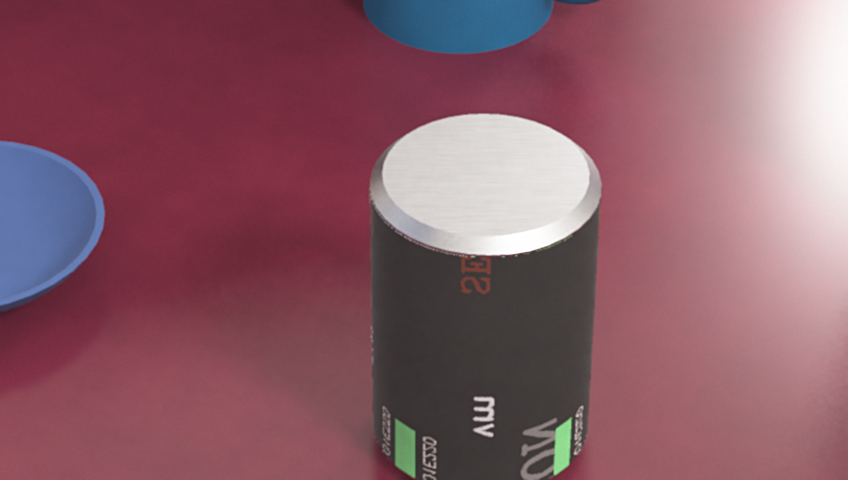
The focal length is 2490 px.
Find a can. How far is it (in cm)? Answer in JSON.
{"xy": [483, 299], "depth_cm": 77.8}
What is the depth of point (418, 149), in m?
0.804
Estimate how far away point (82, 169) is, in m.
0.982
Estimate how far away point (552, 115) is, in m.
1.012
